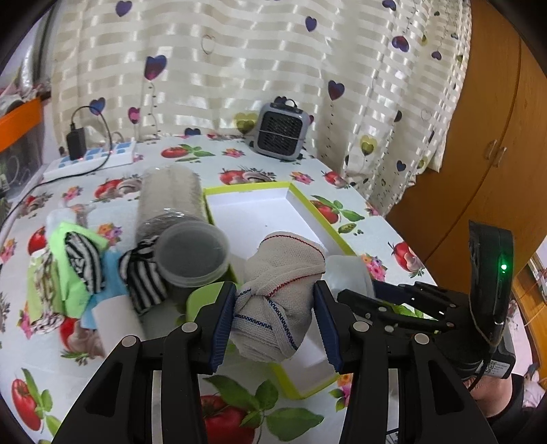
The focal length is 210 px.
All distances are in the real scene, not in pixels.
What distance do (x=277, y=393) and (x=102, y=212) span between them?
0.339 meters

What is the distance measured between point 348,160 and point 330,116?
15.2cm

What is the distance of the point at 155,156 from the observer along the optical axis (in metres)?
0.399

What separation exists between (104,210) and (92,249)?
0.147 meters

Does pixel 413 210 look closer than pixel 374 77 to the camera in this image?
No

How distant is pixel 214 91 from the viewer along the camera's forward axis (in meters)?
0.435

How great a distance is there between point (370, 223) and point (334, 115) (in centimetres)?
38.3

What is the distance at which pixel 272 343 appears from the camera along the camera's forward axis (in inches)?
3.74

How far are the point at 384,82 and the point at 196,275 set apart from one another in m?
0.746

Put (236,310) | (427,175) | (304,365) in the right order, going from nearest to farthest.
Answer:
(236,310)
(304,365)
(427,175)

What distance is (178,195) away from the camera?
21.7cm

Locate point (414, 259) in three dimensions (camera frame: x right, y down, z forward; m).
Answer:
(0.259, 0.050, 0.322)

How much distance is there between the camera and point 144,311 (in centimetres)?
16.8

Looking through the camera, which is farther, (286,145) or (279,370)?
(286,145)

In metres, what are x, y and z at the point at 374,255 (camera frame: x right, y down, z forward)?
(0.166, 0.038, 0.315)

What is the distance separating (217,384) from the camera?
0.477 feet

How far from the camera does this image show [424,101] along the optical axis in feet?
1.796

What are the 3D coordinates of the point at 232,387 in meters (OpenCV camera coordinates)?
(-0.035, 0.137, 0.147)

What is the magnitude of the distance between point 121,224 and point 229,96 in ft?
1.383

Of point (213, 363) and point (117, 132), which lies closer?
point (213, 363)

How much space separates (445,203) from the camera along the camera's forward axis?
71.4 centimetres

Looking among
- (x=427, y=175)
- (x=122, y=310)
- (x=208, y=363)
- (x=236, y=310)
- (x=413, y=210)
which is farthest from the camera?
(x=413, y=210)

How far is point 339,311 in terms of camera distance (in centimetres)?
8.7
